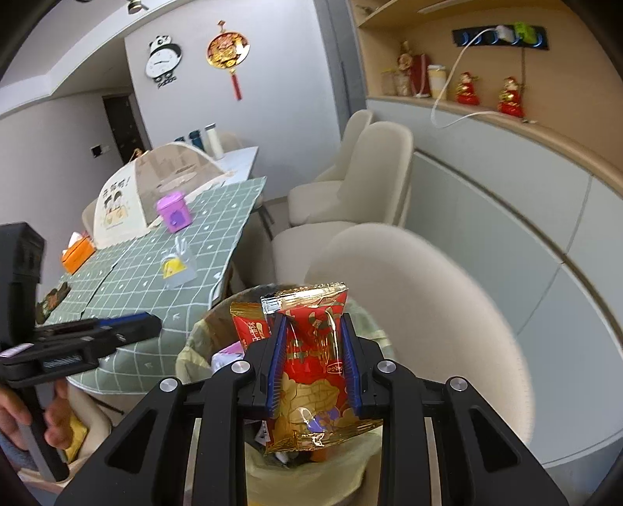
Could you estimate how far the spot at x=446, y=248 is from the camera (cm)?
78.7

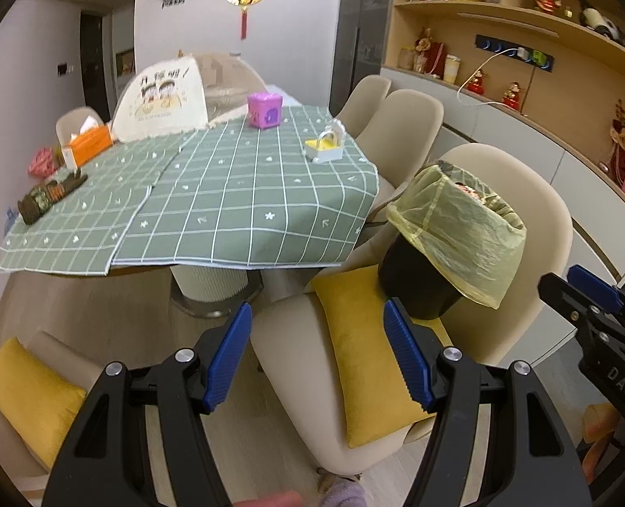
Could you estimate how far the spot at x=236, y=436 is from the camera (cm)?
73.6

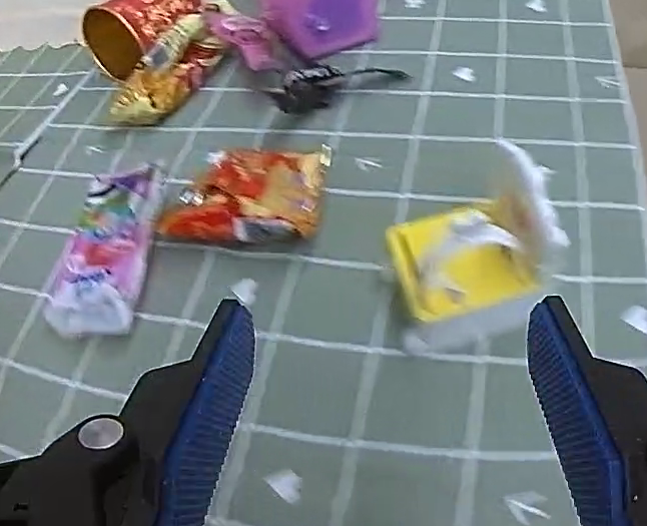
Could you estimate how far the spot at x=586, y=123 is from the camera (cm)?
35.1

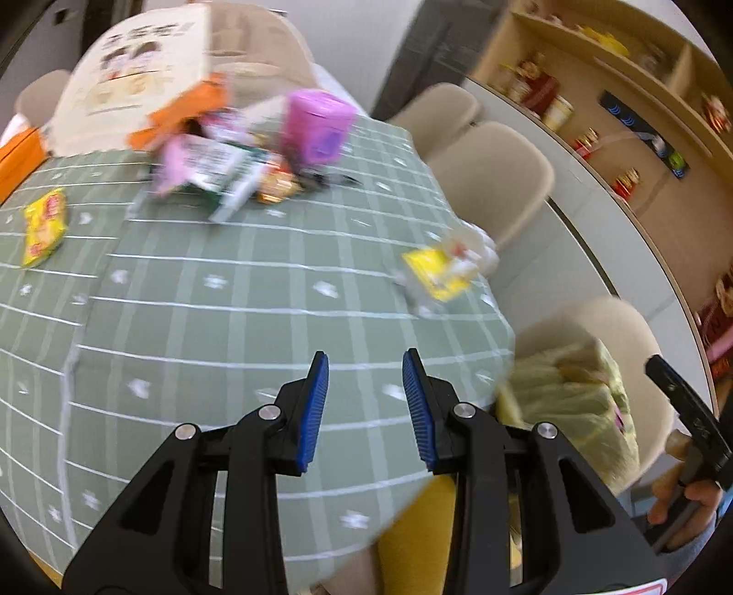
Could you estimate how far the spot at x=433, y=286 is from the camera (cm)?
25.9

